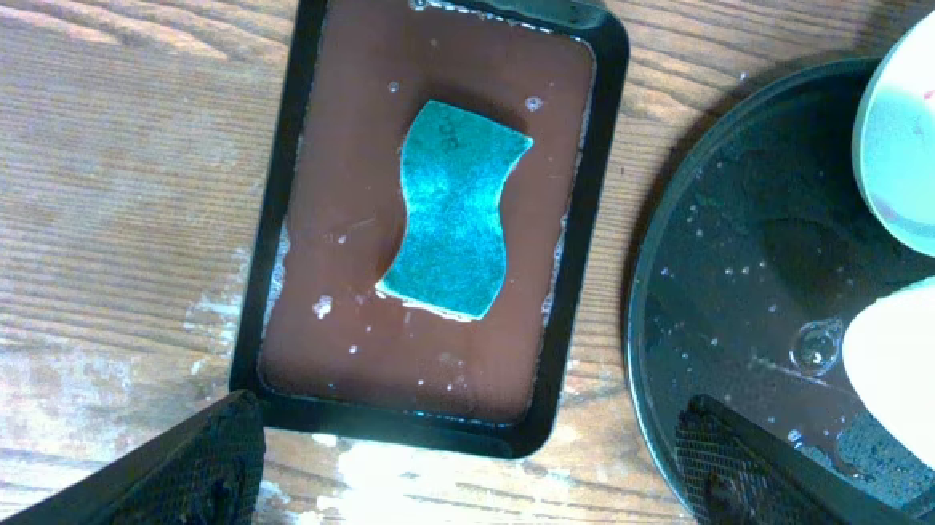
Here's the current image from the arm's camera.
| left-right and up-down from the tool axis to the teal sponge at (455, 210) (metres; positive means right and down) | -0.01, 0.05 |
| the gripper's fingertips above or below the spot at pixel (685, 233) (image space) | below |
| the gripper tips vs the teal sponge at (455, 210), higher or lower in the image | lower |
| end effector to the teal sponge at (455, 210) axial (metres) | 0.21 |
